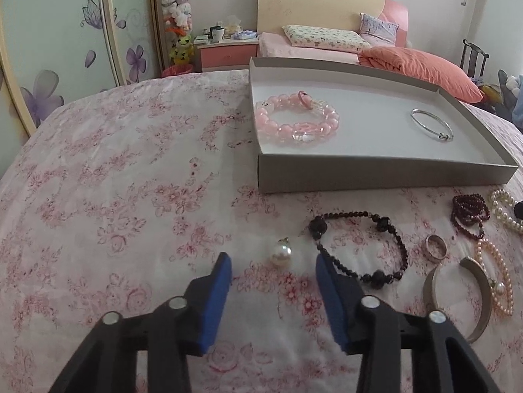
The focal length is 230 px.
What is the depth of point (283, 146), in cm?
18.9
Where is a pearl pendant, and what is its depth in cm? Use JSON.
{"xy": [280, 258], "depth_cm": 12.4}
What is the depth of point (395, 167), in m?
0.15
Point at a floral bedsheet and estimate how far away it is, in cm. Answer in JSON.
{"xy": [122, 202], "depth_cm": 14.8}
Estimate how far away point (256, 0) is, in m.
1.43
